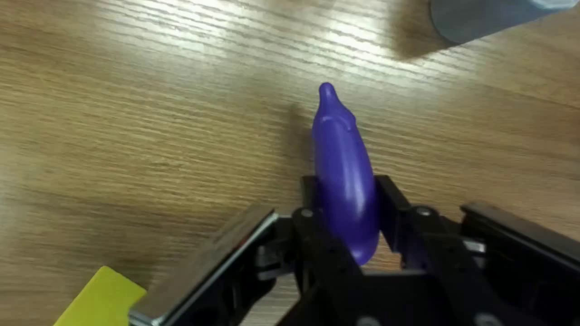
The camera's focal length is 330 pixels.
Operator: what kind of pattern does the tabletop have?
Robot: wood grain
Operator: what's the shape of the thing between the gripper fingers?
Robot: long and rounded, tapering to a narrow tip
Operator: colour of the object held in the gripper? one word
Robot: purple
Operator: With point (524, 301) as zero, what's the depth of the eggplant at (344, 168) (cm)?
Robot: 5.2cm.
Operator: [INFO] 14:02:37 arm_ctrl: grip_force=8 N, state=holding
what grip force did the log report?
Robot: 8 N
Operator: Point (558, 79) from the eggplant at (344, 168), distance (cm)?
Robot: 20.0cm.
